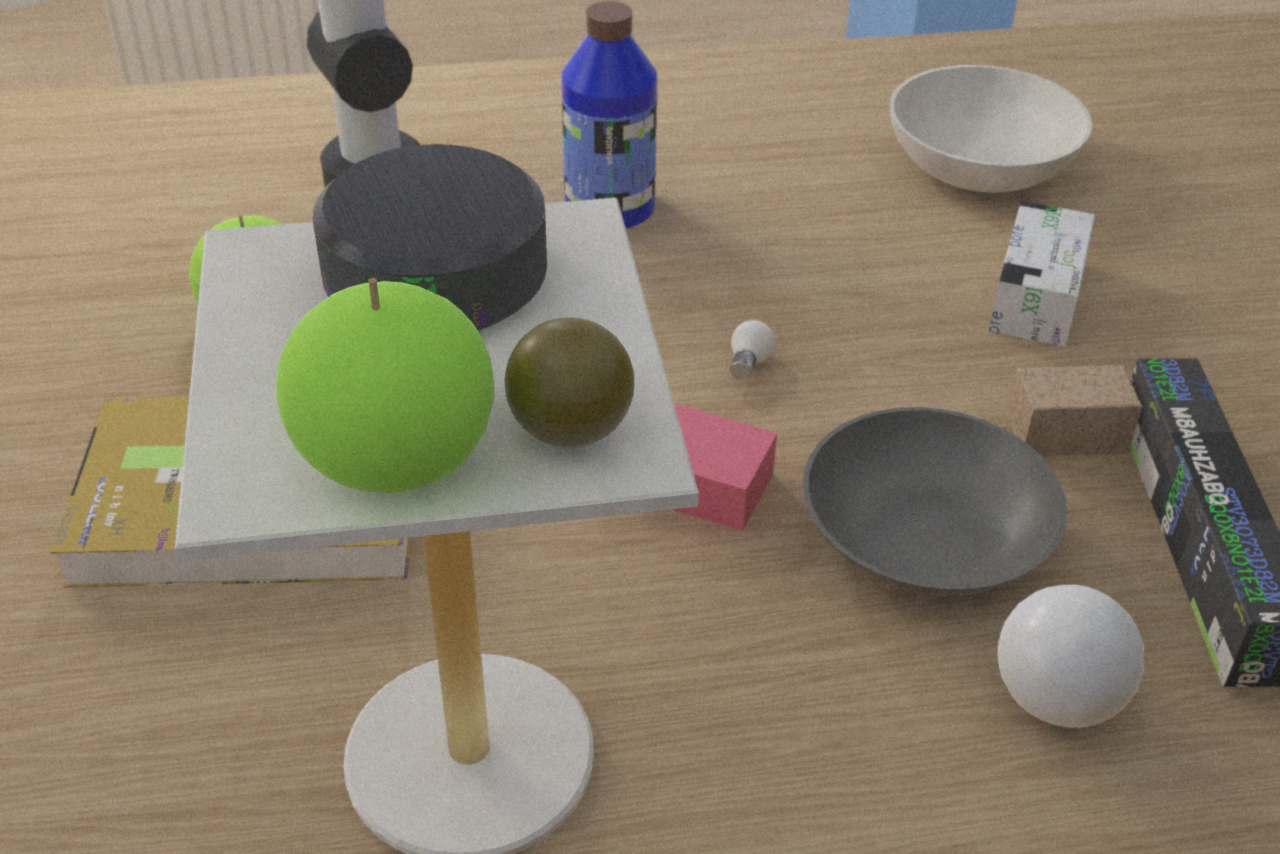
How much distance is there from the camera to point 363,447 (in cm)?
44.6

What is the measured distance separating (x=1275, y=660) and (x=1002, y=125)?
1.724 ft

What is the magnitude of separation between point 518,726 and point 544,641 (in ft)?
0.20

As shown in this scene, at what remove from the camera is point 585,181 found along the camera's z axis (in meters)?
1.01

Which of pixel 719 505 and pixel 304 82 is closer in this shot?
pixel 719 505

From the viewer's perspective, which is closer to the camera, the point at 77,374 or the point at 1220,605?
the point at 1220,605

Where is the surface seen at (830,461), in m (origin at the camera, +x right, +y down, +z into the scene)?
(0.105, 0.019, 0.824)

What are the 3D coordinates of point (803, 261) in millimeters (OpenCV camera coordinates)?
(110, -111, 1007)

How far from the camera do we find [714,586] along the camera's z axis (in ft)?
2.58

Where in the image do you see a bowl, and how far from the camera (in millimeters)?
(934,500), 830 millimeters

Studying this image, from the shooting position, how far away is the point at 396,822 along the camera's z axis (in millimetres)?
666

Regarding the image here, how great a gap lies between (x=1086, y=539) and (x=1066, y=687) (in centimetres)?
15.5

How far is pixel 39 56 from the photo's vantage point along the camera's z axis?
299.4cm

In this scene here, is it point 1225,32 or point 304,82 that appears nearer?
point 304,82

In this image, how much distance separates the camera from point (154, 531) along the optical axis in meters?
0.77

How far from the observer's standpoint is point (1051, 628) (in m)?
0.68

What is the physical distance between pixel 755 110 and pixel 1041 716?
1.986ft

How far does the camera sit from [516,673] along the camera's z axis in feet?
2.39
